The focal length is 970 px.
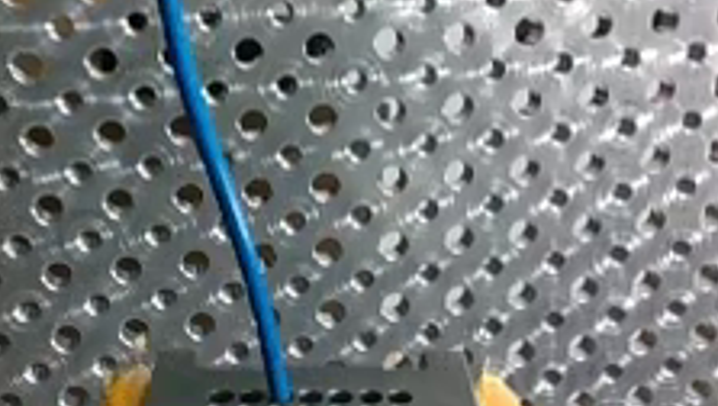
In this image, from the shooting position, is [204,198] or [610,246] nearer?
[204,198]

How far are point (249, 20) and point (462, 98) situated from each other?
6.7 centimetres

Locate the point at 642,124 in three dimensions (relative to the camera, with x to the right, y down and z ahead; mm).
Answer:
(84, -23, 296)

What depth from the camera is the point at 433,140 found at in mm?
289

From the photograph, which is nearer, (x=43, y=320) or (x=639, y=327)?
(x=43, y=320)

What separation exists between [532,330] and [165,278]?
0.116 meters

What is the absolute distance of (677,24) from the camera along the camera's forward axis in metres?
0.291

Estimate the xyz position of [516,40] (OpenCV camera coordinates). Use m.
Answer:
(0.045, -0.046, 0.283)

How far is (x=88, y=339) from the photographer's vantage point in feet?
0.926

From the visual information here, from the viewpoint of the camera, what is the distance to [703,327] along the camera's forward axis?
0.322 m

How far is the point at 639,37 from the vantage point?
28.9 centimetres

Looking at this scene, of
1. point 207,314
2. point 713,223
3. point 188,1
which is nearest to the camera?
point 188,1

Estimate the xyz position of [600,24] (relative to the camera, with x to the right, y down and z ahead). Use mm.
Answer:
(70, -51, 291)

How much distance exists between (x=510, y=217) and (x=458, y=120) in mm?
34

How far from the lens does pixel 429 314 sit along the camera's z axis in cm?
30.0

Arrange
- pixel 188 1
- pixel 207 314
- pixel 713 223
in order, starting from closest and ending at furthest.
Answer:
pixel 188 1
pixel 207 314
pixel 713 223

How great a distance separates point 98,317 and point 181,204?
42 millimetres

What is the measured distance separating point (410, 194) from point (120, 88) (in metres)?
0.089

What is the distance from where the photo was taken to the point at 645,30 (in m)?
0.289

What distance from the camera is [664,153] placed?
30.2cm

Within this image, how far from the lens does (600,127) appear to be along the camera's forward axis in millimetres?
294

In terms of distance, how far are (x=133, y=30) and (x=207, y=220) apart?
0.187ft
